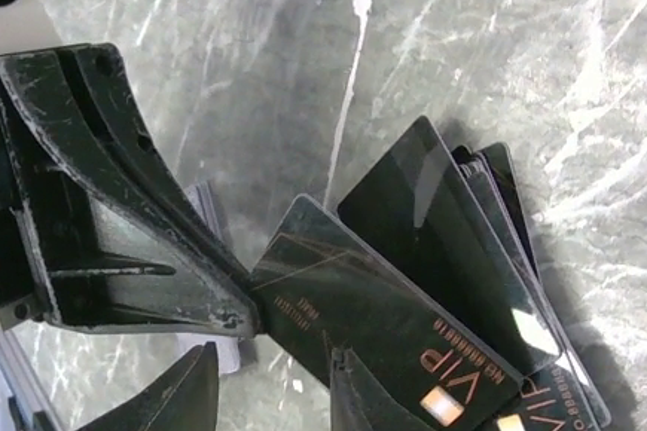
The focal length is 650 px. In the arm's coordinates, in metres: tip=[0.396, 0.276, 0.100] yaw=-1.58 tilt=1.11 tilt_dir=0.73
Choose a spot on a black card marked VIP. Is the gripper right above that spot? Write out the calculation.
Black card marked VIP: pixel (342, 303)
Going straight down, the gripper lands at: (461, 324)
Offset right in the picture ≈ -0.033 m
Offset up in the picture ≈ 0.004 m
Picture right, in the arm's axes = (cos(yaw), sin(yaw)) = (cos(-1.58), sin(-1.58)) = (-0.009, -1.000)
Picture up, in the arm's axes = (-sin(yaw), cos(yaw)) = (1.000, -0.009)
Move = offset right × picture right + offset up × picture up = -0.033 × (-0.009, -1.000) + 0.004 × (1.000, -0.009) = (0.004, 0.033) m
New position = tip + move = (0.396, 0.276) + (0.004, 0.033) = (0.400, 0.309) m
Distance to move = √(0.004² + 0.033²) = 0.033 m
Lined up (within 0.02 m)? 0.033 ≥ 0.02, so no
